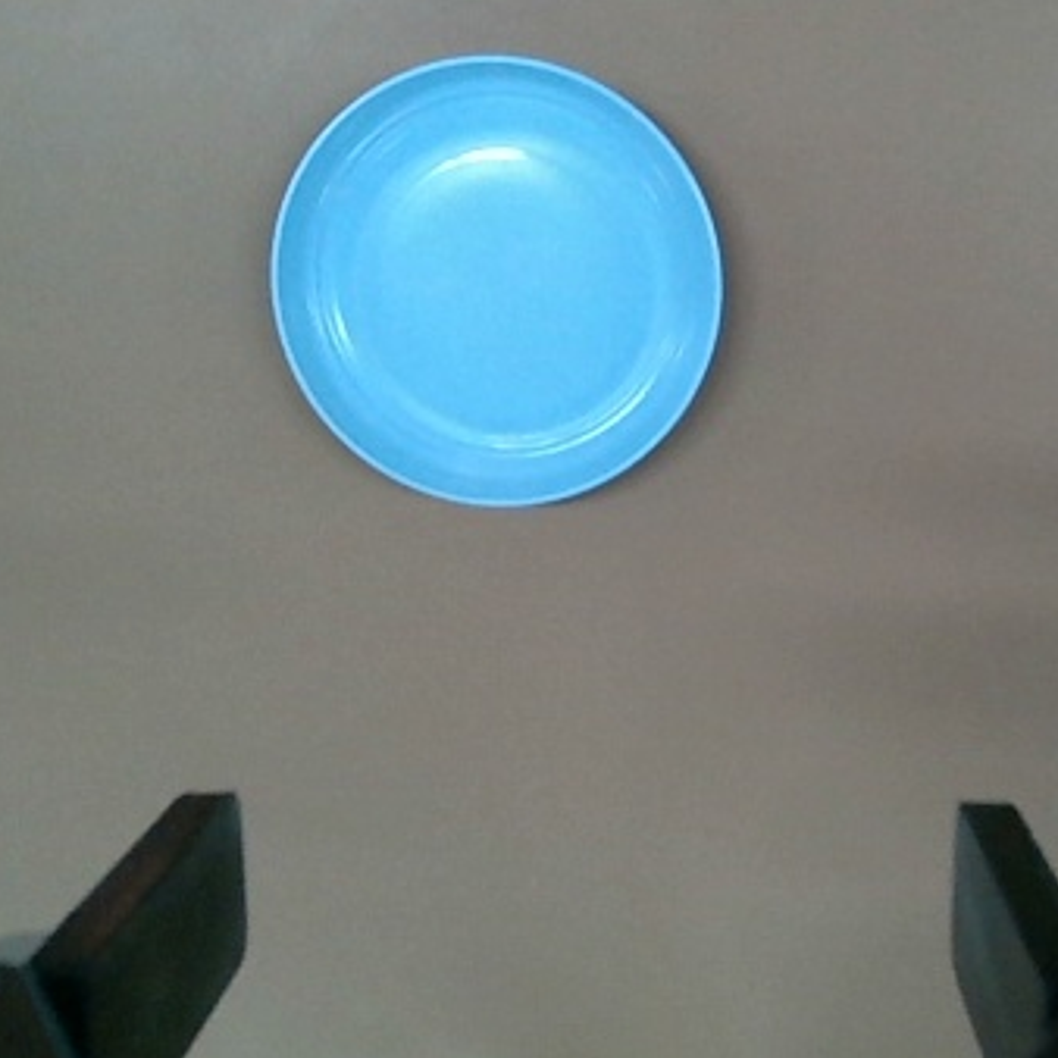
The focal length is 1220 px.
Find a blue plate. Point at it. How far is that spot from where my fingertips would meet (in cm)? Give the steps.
Where the fingertips would meet: at (610, 830), depth ≈ 16.4 cm
Blue plate: at (499, 277), depth ≈ 55.1 cm
Forward = object depth - fingertip depth = 55.1 - 16.4 = 38.7 cm
Right of the fingertips ≈ -7.6 cm
Down from the fingertips ≈ -11.1 cm
Total distance = √(forward² + right² + down²) = √(38.7² + (-7.6)² + (-11.1)²) = 41.0 cm
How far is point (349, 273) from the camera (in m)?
0.55
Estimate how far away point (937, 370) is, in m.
0.56
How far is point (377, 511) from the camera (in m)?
0.57
